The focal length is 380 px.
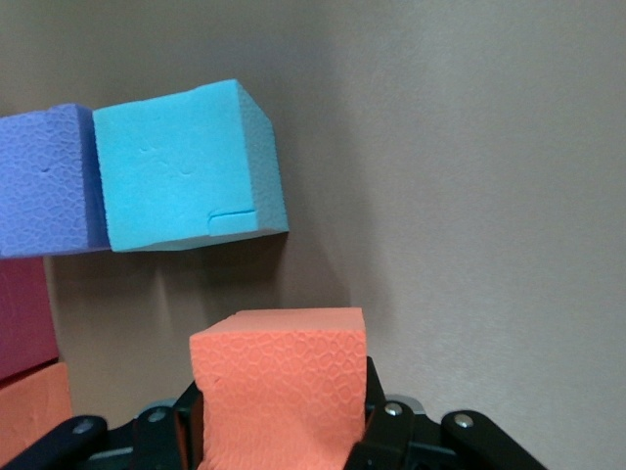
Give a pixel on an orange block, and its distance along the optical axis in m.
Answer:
(279, 382), 0.123 m

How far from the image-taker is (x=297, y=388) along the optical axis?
122mm

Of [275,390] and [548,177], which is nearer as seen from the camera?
[275,390]

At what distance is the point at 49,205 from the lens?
152 millimetres

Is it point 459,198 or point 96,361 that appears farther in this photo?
point 96,361

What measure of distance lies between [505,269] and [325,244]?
9.1 cm

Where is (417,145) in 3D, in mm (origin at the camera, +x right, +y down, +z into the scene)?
(52, -47, 194)

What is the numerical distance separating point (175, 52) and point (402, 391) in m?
0.22

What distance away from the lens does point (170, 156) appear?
0.15 metres

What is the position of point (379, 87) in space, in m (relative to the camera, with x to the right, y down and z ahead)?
(0.033, -0.078, 0.197)

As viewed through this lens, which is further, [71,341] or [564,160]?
[71,341]

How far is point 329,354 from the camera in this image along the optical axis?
121 millimetres

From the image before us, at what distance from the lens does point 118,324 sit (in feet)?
0.69

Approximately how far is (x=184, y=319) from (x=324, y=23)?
177 millimetres

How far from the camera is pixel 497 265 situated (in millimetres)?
188

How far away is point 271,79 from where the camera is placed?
0.20 meters

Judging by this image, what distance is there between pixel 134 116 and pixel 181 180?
0.03m

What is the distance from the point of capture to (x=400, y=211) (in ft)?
0.64
